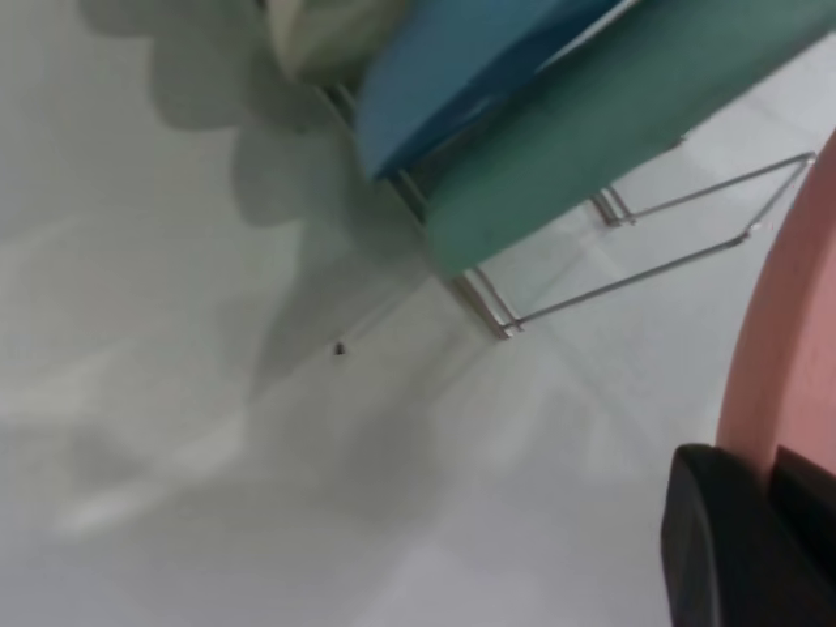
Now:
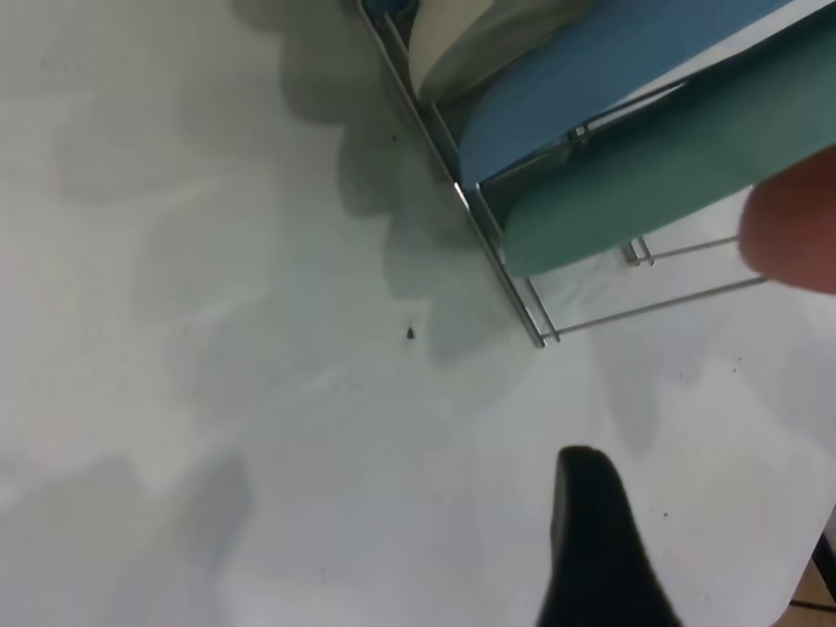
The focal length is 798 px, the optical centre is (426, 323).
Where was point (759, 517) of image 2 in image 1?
hidden
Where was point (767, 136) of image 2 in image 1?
[660, 99]
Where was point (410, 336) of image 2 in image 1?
[340, 351]
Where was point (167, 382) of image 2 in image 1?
[45, 449]
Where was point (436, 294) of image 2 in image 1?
[371, 299]
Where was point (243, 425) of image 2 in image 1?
[144, 482]
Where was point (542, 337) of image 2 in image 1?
[504, 328]
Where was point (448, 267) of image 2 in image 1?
[382, 266]
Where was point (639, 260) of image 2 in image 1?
[619, 221]
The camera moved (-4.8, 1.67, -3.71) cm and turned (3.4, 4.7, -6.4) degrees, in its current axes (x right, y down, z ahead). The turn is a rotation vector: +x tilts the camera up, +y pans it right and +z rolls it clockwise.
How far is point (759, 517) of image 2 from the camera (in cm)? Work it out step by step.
Match in image 1: hidden, so can't triangulate
Depth by eye ≈ 44.8 cm
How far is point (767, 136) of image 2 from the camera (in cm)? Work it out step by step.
Match in image 1: (660, 99)
Lens distortion: small
Corrected for the turn = (660, 99) rotated by (-3.4, -4.7, 6.4) degrees = (608, 176)
Disparity in x = 608 - 767 = -159 px
Pixels from centre = 608 - 426 = 182 px
Depth = (focal length × move right - pixels from centre × move ahead) / disparity = (798 × (-4.8) - 182 × (-3.71)) / (-159) = (-3830.4 - (-675.22)) / (-159) = -3155.18 / (-159) = 19.8 cm
